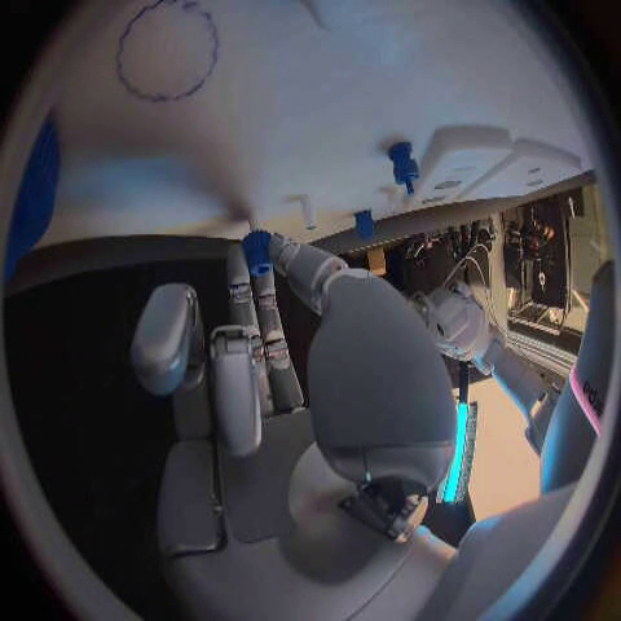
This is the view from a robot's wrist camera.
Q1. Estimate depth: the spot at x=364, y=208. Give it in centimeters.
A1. 16.5 centimeters

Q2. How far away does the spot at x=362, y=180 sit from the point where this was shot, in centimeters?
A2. 10.6 centimeters

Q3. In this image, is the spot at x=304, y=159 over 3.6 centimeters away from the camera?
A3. Yep

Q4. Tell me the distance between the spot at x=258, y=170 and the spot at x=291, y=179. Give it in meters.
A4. 0.023 meters

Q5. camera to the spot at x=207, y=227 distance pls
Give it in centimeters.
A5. 10.9 centimeters

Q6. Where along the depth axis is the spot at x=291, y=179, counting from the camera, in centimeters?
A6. 8.9 centimeters

